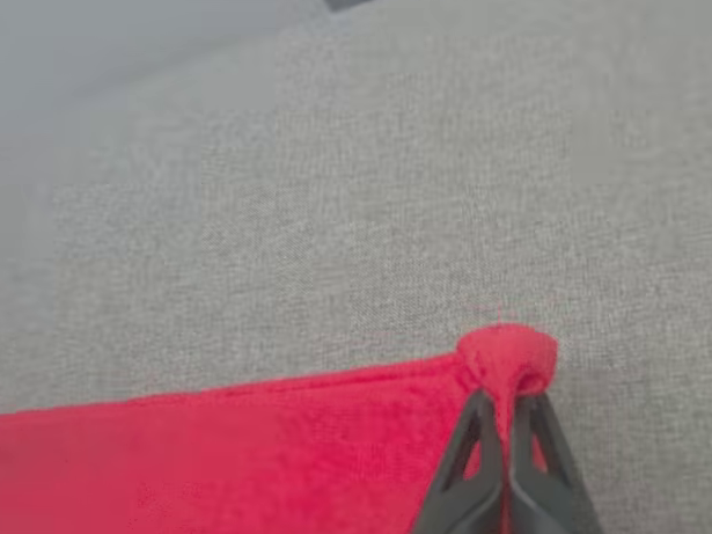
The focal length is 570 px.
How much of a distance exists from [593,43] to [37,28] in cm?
62.5

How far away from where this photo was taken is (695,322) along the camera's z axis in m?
0.131

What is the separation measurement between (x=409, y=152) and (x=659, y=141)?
8.5cm

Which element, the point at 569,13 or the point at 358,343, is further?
the point at 569,13

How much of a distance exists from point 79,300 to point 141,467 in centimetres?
9.3

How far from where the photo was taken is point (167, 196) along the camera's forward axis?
0.874 feet

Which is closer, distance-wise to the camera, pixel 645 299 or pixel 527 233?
pixel 645 299

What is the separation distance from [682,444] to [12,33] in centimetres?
74.0

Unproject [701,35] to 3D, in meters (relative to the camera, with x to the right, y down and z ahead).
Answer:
(0.109, -0.076, 0.174)

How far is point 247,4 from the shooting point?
0.604m

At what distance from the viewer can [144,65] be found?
0.688 metres

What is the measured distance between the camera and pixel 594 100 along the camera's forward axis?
0.181 metres

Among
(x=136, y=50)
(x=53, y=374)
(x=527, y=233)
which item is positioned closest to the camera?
(x=527, y=233)

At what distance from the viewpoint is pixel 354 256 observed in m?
0.197

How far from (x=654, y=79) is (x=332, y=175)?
0.378 ft

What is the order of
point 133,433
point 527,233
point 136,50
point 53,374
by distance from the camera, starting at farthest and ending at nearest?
point 136,50 > point 53,374 > point 133,433 > point 527,233

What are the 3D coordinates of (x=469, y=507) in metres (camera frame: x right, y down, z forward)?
(0.014, 0.031, 0.070)

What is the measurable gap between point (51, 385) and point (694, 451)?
0.229 meters

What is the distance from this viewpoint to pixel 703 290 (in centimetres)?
13.4

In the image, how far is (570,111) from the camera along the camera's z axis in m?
0.184

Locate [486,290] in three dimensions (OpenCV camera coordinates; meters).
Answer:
(0.038, 0.006, 0.166)

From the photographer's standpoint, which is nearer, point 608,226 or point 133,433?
point 608,226

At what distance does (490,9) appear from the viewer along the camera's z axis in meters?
0.231
